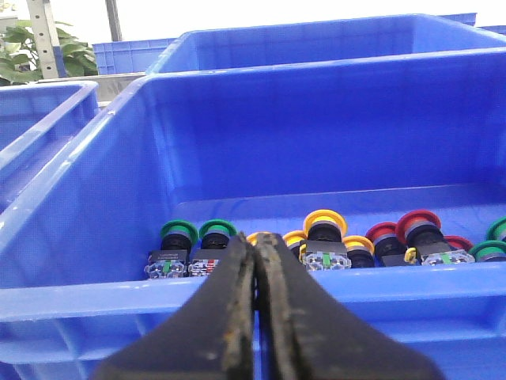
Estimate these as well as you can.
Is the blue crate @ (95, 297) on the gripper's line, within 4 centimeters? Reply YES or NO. NO
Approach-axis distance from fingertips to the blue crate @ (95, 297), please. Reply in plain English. Along the tool axis, the blue crate @ (95, 297) sits beyond the tool tip by 2.0 centimeters.
